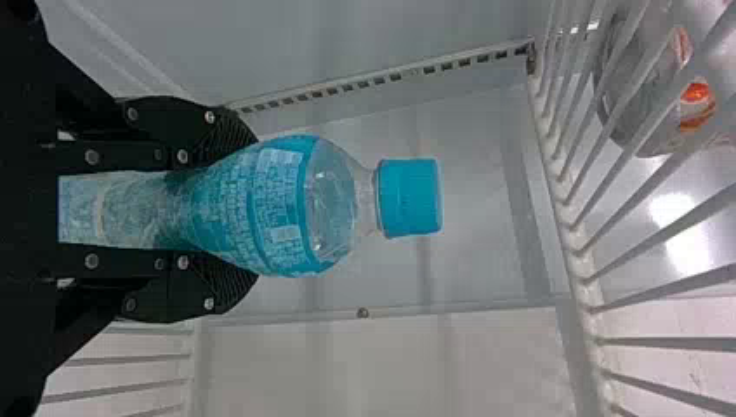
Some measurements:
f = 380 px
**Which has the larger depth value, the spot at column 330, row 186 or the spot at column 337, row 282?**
The spot at column 337, row 282

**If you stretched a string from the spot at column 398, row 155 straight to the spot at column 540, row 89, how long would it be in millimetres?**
121 millimetres

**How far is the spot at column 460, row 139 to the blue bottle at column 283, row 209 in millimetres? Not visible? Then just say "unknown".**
231 millimetres

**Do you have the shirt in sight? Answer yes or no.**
No

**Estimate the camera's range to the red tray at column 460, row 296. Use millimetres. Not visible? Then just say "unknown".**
unknown

